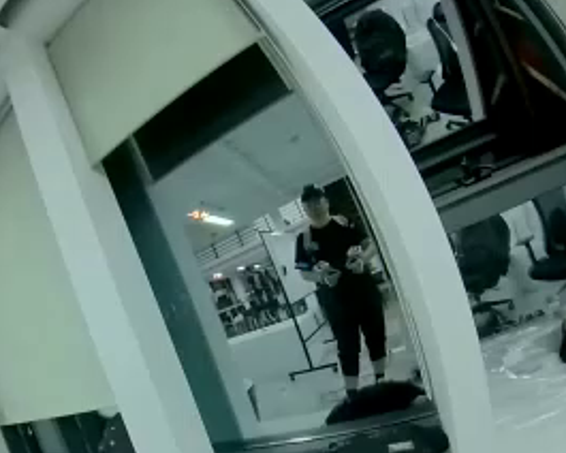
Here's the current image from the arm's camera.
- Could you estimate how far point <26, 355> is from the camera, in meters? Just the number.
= 1.230
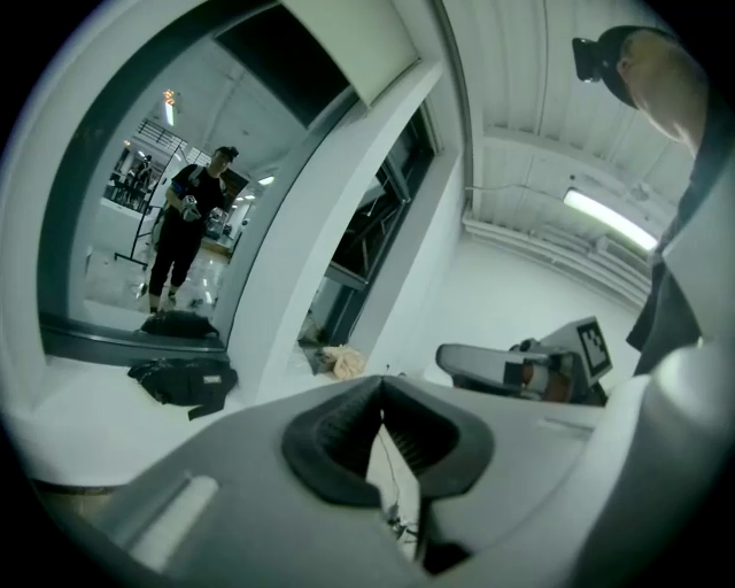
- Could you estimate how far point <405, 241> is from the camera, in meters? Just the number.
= 1.265
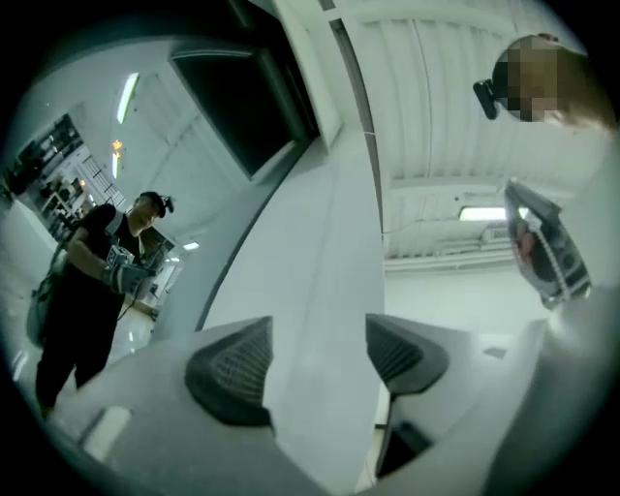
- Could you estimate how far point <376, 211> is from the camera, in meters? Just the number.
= 0.280
